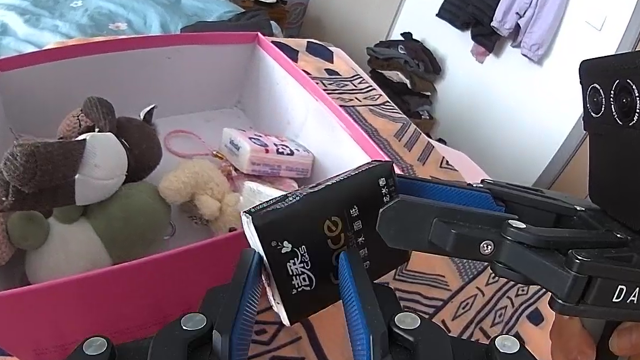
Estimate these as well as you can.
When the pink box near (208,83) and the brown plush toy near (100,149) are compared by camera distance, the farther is the pink box.
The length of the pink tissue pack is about 3.4 inches.
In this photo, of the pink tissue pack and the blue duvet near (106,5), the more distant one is the blue duvet.
